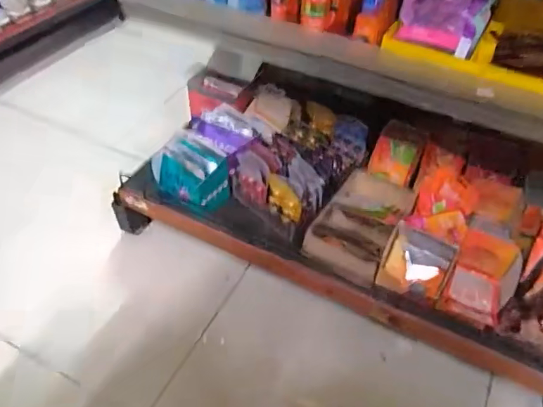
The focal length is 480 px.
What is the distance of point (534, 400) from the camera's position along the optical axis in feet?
2.889

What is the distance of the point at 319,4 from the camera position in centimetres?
65.4

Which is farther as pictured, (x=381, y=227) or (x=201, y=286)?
(x=201, y=286)

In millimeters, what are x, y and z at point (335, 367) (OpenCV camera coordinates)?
(117, 300, 893)

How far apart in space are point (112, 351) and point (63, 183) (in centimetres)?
56.2

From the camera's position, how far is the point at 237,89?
42.81 inches

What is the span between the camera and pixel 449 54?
586mm

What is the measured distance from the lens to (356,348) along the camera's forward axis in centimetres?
90.6

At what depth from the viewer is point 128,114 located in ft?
4.592

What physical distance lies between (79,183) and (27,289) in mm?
316

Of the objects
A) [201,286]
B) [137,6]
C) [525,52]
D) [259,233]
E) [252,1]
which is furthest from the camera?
[201,286]

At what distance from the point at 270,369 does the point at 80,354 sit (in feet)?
1.152

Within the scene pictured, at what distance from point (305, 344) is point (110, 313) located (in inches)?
15.36

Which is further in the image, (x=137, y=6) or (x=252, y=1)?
(x=137, y=6)

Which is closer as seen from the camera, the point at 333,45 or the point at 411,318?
the point at 333,45

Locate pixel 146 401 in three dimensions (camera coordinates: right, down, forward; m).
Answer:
(-0.215, 0.341, 0.860)

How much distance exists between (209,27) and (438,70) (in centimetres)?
34.7

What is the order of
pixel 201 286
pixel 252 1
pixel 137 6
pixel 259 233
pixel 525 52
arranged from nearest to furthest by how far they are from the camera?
pixel 525 52 → pixel 252 1 → pixel 137 6 → pixel 259 233 → pixel 201 286

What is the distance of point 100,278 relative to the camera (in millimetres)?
1035

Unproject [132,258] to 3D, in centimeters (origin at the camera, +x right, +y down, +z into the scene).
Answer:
(-29.9, 11.8, 106.2)

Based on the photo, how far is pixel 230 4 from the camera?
715mm

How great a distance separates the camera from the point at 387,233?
2.701 ft

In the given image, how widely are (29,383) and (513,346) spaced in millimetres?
808
